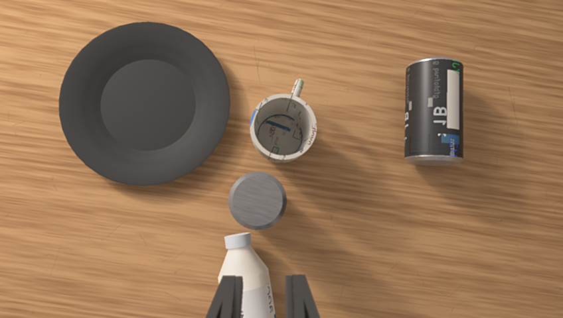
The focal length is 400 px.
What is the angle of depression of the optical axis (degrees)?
83
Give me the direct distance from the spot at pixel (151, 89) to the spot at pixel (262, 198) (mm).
233
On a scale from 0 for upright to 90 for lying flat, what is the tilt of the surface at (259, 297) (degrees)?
59
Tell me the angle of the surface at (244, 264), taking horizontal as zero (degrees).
31
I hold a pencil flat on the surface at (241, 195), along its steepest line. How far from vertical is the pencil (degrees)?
90
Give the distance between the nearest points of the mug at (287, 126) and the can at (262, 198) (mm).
21
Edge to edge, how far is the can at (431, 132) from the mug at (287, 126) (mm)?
116
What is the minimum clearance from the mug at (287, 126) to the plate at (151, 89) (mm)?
33
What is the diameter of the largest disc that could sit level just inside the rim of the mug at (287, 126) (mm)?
63
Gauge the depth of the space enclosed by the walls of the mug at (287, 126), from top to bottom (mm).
74
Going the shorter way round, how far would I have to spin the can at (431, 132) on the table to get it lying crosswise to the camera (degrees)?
87
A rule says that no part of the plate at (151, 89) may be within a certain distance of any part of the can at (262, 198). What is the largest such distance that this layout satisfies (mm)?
52
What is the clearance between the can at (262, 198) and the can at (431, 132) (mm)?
157
